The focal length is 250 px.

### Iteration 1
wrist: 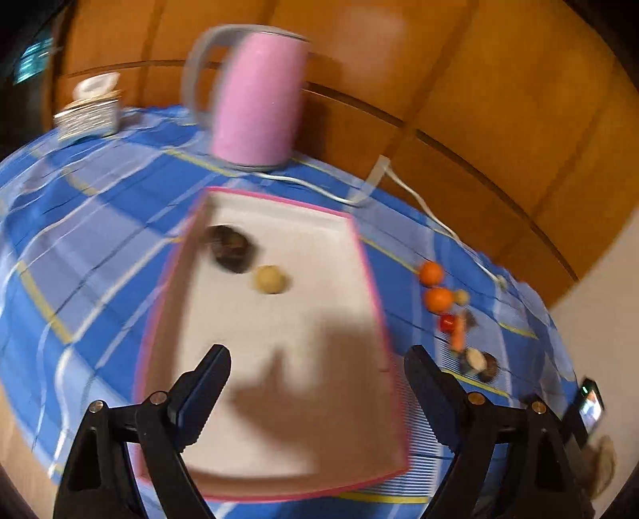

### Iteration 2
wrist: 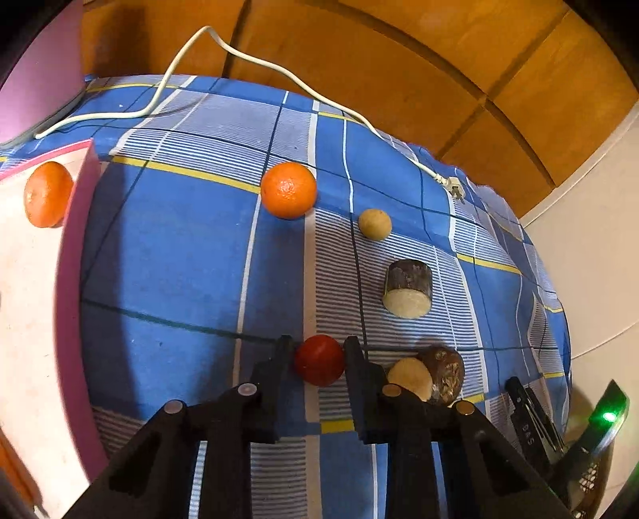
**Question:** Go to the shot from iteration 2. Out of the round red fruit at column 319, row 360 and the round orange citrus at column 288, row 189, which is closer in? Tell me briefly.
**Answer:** Pretty sure it's the round red fruit.

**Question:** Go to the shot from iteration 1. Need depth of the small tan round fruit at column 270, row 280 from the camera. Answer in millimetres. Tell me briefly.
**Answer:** 224mm or so.

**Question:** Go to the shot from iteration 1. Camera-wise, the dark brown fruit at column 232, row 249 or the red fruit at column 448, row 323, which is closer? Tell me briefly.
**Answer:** The dark brown fruit sits closer.

